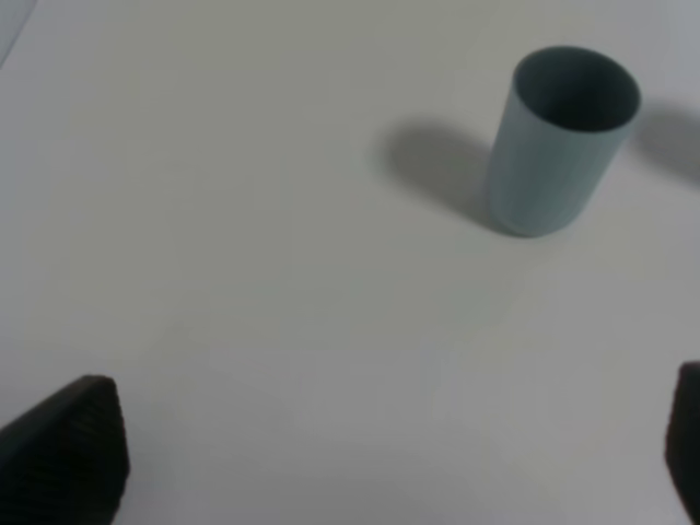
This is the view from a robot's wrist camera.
[INFO] width of the teal cup in scene: 0.058 m
[INFO] physical length of the teal cup: 0.104 m
